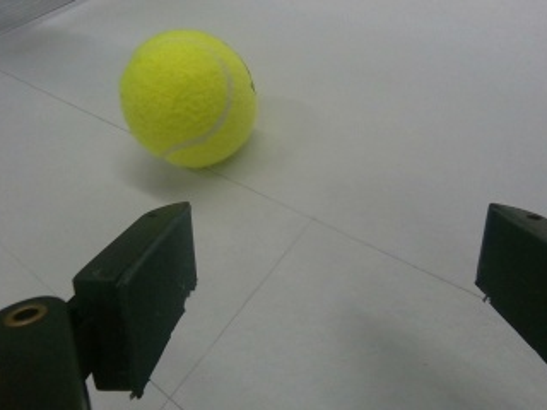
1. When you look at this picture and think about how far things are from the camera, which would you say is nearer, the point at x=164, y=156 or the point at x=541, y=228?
The point at x=541, y=228.
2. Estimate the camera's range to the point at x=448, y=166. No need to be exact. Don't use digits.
Eighteen centimetres.
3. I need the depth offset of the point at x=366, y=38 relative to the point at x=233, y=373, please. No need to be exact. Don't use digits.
Fourteen centimetres.
